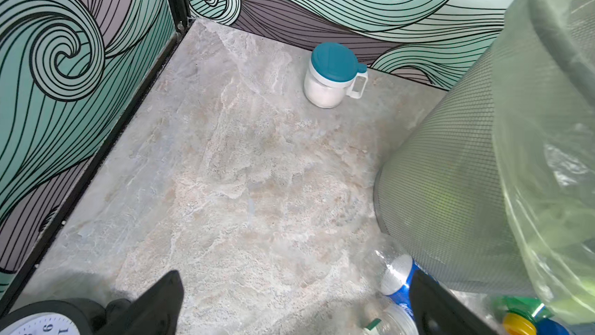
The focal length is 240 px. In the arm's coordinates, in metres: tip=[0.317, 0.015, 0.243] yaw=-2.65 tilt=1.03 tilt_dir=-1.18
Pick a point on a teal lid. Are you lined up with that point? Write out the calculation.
Teal lid: at (331, 74)
Spot straight below the gripper: (259, 294)
Error right in the picture ≈ 0.092 m
Error up in the picture ≈ 0.290 m
Picture right, in the arm's axes = (cos(yaw), sin(yaw)) = (cos(-2.65), sin(-2.65)) = (-0.882, -0.472)
Picture up, in the arm's axes = (-sin(yaw), cos(yaw)) = (0.472, -0.882)
Move = error right × picture right + error up × picture up = 0.092 × (-0.882, -0.472) + 0.290 × (0.472, -0.882) = (0.056, -0.299) m
Target = tip + move = (0.317, 0.015) + (0.056, -0.299) = (0.373, -0.284) m
Length of the move = √(0.056² + (-0.299)²) = 0.304 m
Lined up (within 0.02 m)? 0.304 ≥ 0.02, so no
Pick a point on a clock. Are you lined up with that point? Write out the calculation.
Clock: at (38, 328)
Spot straight below the gripper: (259, 294)
Error right in the picture ≈ -0.208 m
Error up in the picture ≈ -0.026 m
Picture right, in the arm's axes = (cos(yaw), sin(yaw)) = (cos(-2.65), sin(-2.65)) = (-0.882, -0.472)
Picture up, in the arm's axes = (-sin(yaw), cos(yaw)) = (0.472, -0.882)
Move = error right × picture right + error up × picture up = -0.208 × (-0.882, -0.472) + (-0.026) × (0.472, -0.882) = (0.171, 0.121) m
Target = tip + move = (0.317, 0.015) + (0.171, 0.121) = (0.488, 0.136) m
Length of the move = √(0.171² + 0.121²) = 0.209 m
Lined up (within 0.02 m)? 0.209 ≥ 0.02, so no
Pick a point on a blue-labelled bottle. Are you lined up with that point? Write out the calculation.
Blue-labelled bottle: at (399, 283)
Spot straight below the gripper: (259, 294)
Error right in the picture ≈ 0.162 m
Error up in the picture ≈ 0.010 m
Picture right, in the arm's axes = (cos(yaw), sin(yaw)) = (cos(-2.65), sin(-2.65)) = (-0.882, -0.472)
Picture up, in the arm's axes = (-sin(yaw), cos(yaw)) = (0.472, -0.882)
Move = error right × picture right + error up × picture up = 0.162 × (-0.882, -0.472) + 0.010 × (0.472, -0.882) = (-0.138, -0.085) m
Target = tip + move = (0.317, 0.015) + (-0.138, -0.085) = (0.179, -0.070) m
Length of the move = √((-0.138)² + (-0.085)²) = 0.162 m
Lined up (within 0.02 m)? 0.162 ≥ 0.02, so no
